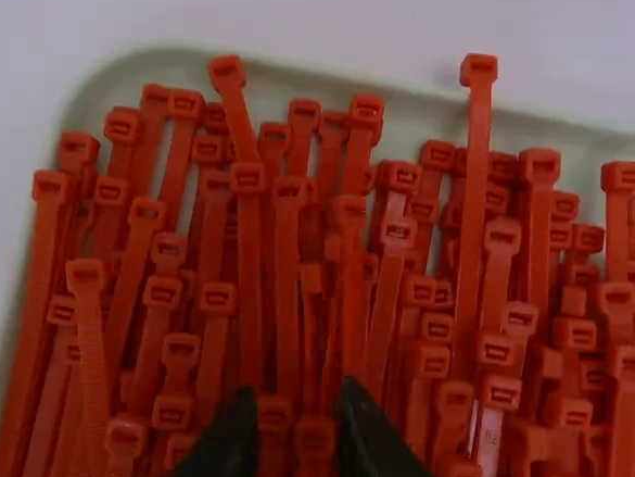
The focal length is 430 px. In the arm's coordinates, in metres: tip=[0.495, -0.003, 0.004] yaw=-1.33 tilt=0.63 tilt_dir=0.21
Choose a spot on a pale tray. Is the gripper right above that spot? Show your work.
Pale tray: at (115, 76)
Going straight down, the gripper lands at: (298, 394)
Offset right in the picture: about -0.053 m
Offset up in the picture: about 0.090 m
Picture right, in the arm's axes = (cos(yaw), sin(yaw)) = (cos(-1.33), sin(-1.33)) = (0.238, -0.971)
Picture up, in the arm's axes = (-sin(yaw), cos(yaw)) = (0.971, 0.238)
Move = offset right * picture right + offset up * picture up = -0.053 * (0.238, -0.971) + 0.090 * (0.971, 0.238) = (0.075, 0.073) m
Target = tip + move = (0.495, -0.003) + (0.075, 0.073) = (0.570, 0.070) m
Distance to move = sqrt(0.075^2 + 0.073^2) = 0.105 m
Lined up (within 0.02 m)? 0.105 >= 0.02, so no
